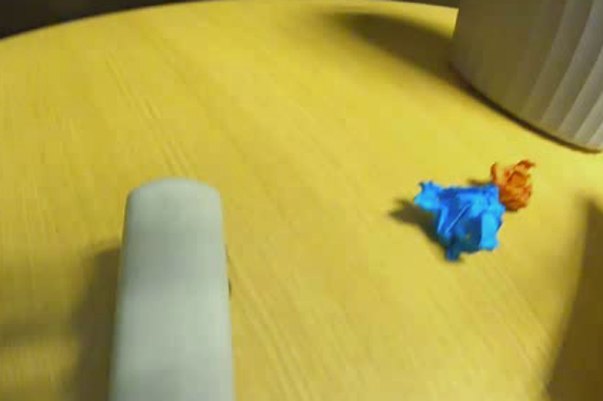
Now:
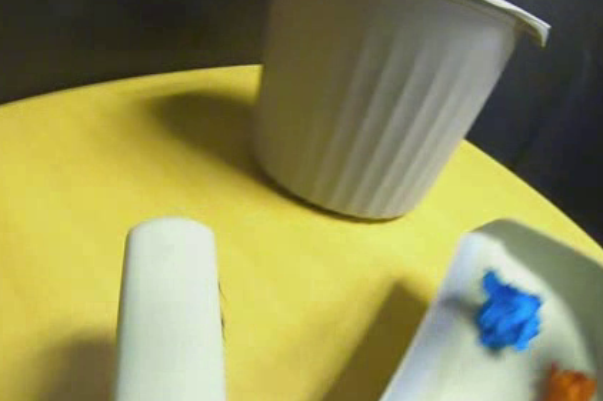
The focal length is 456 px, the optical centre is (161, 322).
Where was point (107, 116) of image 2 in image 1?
[301, 24]
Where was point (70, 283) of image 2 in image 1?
[299, 156]
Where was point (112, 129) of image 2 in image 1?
[311, 35]
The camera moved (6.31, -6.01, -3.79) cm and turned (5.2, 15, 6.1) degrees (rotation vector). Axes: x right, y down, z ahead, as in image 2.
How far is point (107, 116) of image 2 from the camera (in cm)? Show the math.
Match in image 1: (301, 24)
Lens distortion: too large to triangulate
Estimated depth ≈ 42.4 cm
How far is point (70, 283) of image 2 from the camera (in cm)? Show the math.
Match in image 1: (299, 156)
Lens distortion: too large to triangulate
Estimated depth ≈ 29.4 cm
